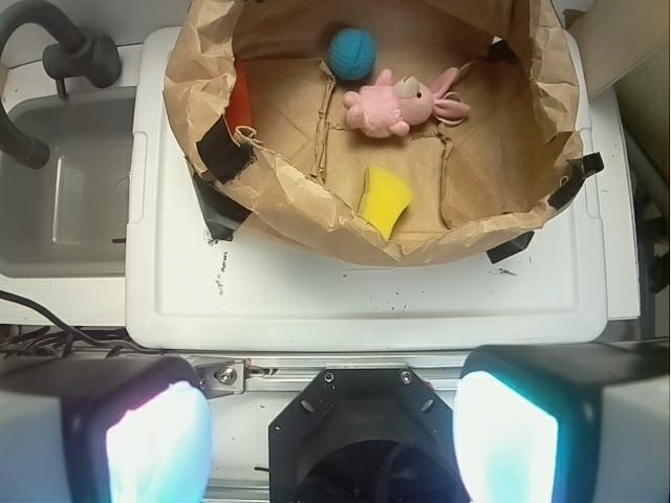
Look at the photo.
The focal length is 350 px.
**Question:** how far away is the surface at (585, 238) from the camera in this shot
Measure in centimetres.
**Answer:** 28.7 cm

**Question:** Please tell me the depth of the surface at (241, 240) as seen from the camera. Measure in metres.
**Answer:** 0.294 m

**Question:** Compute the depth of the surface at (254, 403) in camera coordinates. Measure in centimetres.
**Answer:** 28.6 cm

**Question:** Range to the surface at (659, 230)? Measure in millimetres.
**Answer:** 289 mm

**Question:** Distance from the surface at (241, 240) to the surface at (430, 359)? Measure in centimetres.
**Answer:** 18.6 cm

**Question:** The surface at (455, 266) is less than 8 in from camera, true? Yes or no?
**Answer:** no

